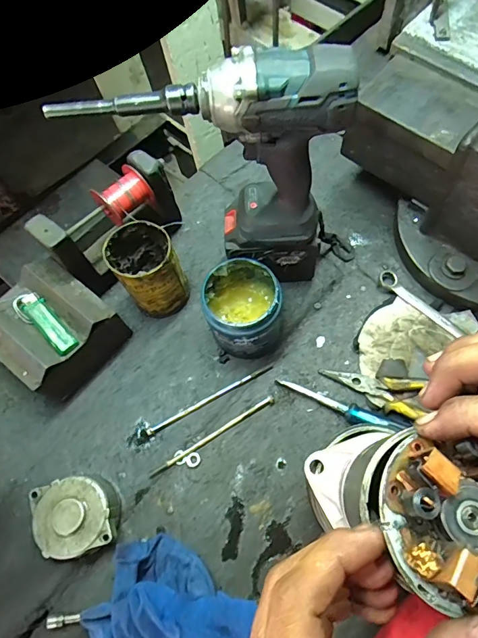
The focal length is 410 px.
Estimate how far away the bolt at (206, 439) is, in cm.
49.0
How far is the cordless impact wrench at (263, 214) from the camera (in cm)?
45.2
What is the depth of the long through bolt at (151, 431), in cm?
50.5
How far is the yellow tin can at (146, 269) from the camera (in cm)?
51.4
